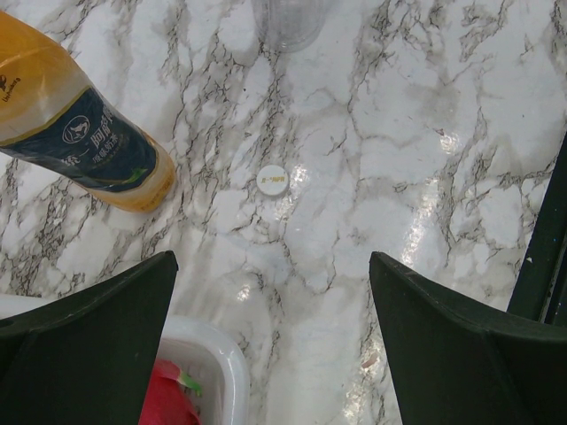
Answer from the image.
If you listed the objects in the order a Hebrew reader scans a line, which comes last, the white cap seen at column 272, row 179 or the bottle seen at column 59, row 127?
The bottle.
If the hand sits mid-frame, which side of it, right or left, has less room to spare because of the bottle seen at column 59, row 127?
Left.
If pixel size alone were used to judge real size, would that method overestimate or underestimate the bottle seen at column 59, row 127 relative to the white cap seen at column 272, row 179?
Overestimate.
